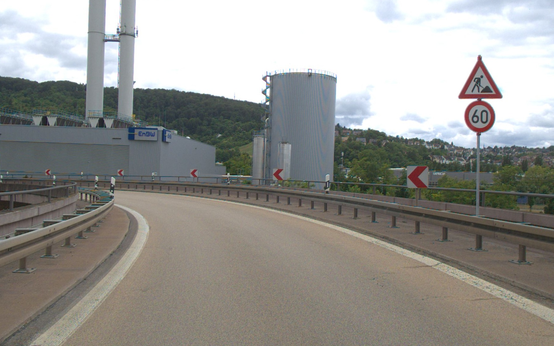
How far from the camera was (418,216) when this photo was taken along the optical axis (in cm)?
1142

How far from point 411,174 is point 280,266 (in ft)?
16.3

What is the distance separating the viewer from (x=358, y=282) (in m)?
7.19

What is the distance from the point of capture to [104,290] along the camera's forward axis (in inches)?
274

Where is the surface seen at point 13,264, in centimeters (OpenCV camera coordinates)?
(-316, 104, 612)

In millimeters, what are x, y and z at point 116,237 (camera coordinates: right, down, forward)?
(-3826, 1468, 12164)

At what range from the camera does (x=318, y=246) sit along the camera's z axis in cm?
1074

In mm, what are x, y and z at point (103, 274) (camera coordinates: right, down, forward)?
(-2752, 1530, 8092)

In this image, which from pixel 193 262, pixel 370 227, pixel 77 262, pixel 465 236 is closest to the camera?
pixel 77 262

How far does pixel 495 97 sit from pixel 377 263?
152 inches

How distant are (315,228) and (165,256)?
17.5 feet

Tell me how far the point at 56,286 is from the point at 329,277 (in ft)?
12.6

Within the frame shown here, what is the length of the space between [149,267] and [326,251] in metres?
3.49

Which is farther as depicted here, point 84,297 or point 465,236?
point 465,236

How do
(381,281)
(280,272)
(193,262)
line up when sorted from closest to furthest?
(381,281) → (280,272) → (193,262)

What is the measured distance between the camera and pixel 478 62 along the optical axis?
9.77 meters

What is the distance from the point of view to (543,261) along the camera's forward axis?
823 centimetres

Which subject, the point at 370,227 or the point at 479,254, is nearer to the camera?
the point at 479,254

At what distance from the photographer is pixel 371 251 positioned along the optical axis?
997 centimetres

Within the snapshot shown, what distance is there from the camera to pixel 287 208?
2081 centimetres

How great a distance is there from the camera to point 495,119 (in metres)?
9.66

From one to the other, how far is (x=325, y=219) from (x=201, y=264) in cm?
788

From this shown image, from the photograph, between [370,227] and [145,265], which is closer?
[145,265]
